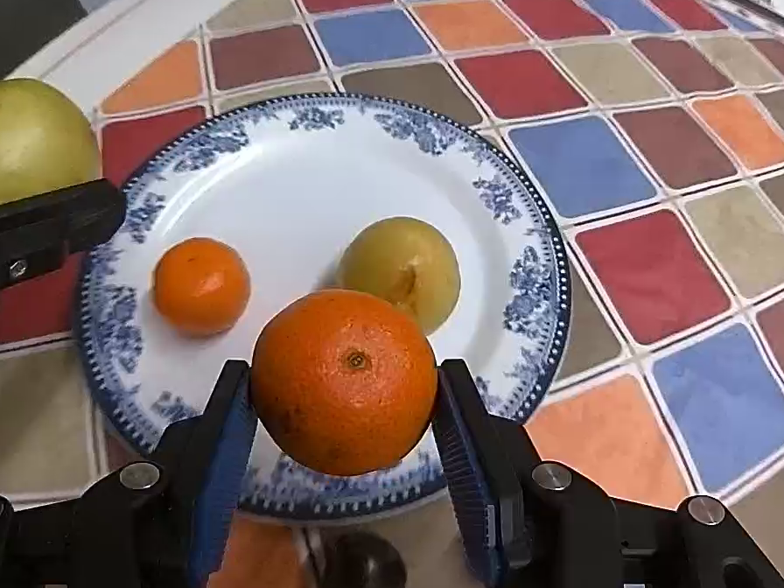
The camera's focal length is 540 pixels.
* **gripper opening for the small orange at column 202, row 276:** 3.9 cm
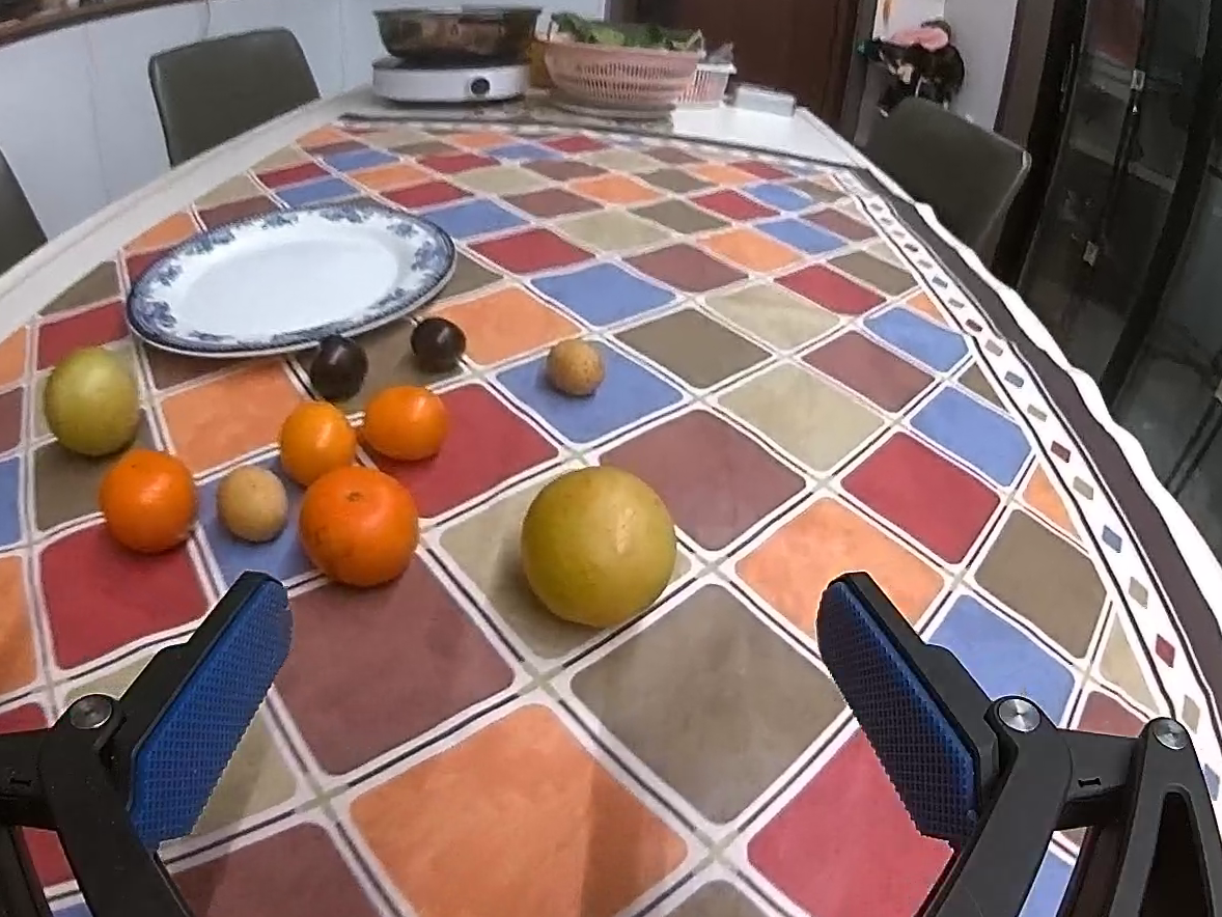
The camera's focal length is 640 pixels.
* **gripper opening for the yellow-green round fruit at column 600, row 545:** 4.7 cm
